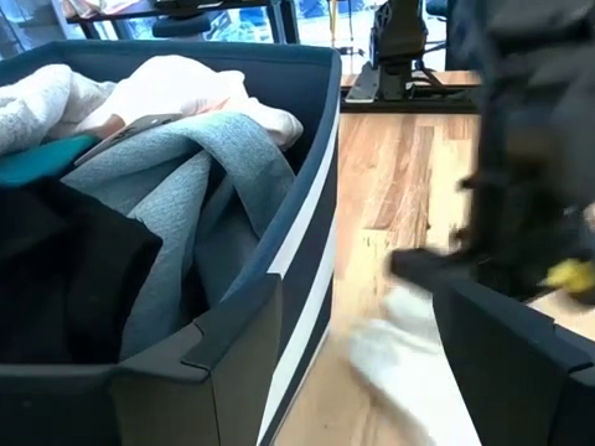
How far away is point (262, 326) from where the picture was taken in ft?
0.281

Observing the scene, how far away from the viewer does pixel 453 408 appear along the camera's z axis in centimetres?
35.1

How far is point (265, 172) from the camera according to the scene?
207mm

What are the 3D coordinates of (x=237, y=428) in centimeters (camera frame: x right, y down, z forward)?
(-1.1, 3.7, 7.2)

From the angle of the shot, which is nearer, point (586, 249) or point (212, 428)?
point (212, 428)

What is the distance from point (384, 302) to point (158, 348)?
41.4 centimetres

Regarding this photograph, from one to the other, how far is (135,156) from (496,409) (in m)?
0.190

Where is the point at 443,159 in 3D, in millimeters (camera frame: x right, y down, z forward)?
(256, -112, 696)

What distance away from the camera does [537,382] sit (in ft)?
0.198

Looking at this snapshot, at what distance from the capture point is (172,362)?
0.062 meters

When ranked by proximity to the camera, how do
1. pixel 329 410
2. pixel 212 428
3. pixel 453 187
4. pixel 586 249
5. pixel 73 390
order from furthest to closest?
pixel 453 187 > pixel 329 410 > pixel 586 249 > pixel 212 428 > pixel 73 390

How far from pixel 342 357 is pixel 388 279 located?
4.87 inches

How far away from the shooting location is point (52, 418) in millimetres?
37

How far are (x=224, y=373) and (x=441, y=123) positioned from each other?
0.835 meters

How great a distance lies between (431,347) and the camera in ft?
1.317

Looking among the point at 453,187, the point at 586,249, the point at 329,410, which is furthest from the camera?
the point at 453,187

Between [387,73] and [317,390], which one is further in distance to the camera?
[387,73]

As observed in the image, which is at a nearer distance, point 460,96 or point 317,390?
point 317,390

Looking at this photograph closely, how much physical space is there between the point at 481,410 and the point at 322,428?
0.310m

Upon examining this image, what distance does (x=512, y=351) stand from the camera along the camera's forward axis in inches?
2.63

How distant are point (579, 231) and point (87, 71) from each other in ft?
1.157

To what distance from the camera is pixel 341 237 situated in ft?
1.842

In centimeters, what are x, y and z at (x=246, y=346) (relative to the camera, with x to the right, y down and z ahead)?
(-1.0, 2.3, 7.6)
